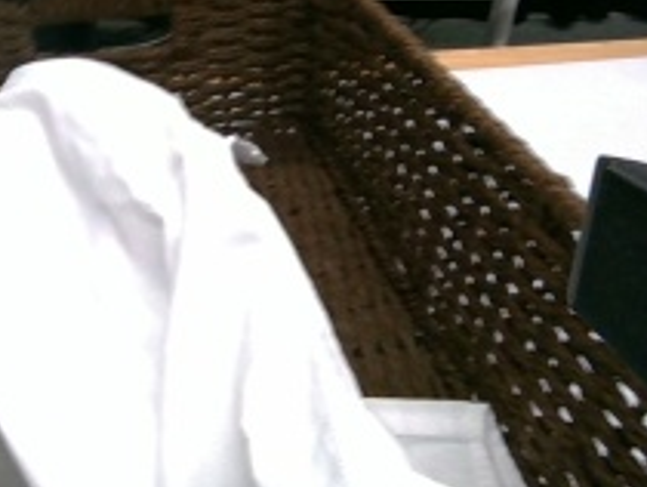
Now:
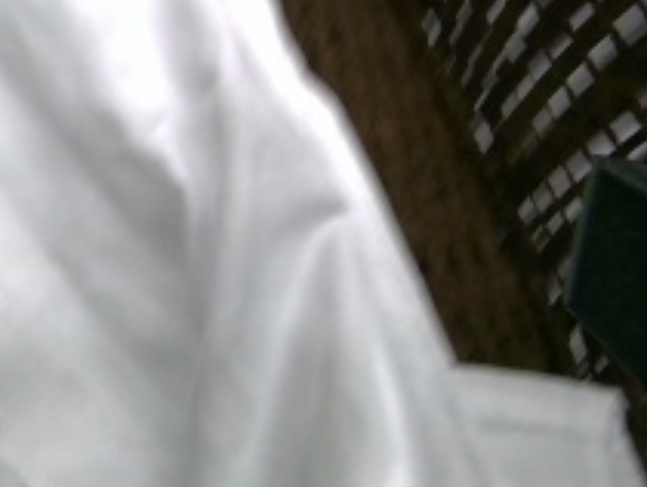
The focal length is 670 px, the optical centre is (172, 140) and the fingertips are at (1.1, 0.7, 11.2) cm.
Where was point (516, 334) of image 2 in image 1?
[429, 390]
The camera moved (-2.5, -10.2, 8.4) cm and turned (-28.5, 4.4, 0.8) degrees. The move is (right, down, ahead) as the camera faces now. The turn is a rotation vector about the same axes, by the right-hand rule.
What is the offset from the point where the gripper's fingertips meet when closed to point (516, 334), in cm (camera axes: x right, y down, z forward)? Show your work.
Same point in image 1: (429, 390)
Lens distortion: small
Corrected for the turn = (429, 390) rotated by (28.5, -4.4, -0.8) degrees = (360, 40)
Parallax in y = 40 - 334 = -294 px
Pixels from centre = 40 - 140 = -100 px
Depth = (focal length * move down - pixels from centre * move ahead) / parallax = (670 * (-10.2) - (-100) * 8.4) / (-294) = (-6834 - (-840)) / (-294) = -5994 / (-294) = 20.4 cm
Right of the camera = (x - centre x) * depth / focal length = (516 - 172) * 20.4 / 670 = 10.5 cm
Down from the camera = (y - centre y) * depth / focal length = (334 - 140) * 20.4 / 670 = 5.9 cm
Offset = (right, down, depth) - fingertips = (10.5, 5.9, 20.4) - (1.1, 0.7, 11.2) = (9.4, 5.2, 9.2) cm
If I closed now, would that point be between the fingertips? no
